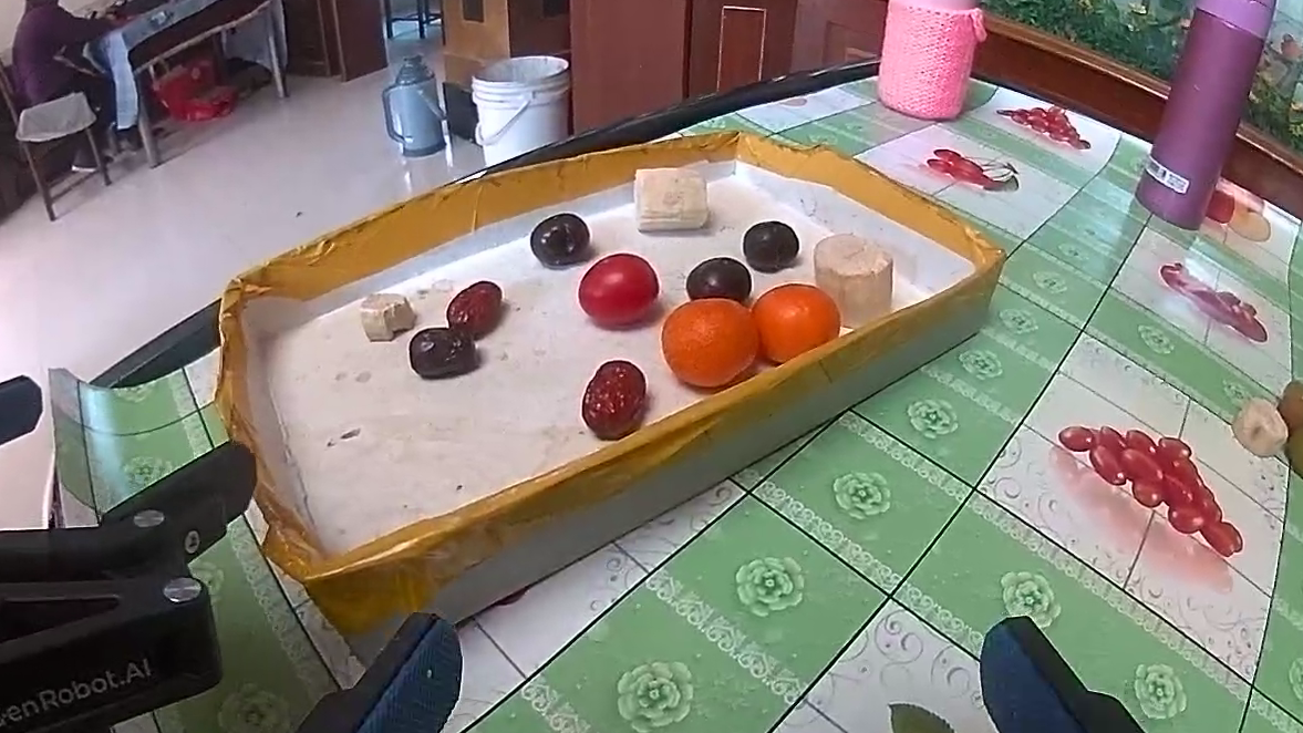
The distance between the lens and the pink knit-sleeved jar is 447 mm.
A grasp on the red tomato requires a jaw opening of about 33 mm.
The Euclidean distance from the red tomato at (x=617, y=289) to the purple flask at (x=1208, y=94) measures 456 mm.
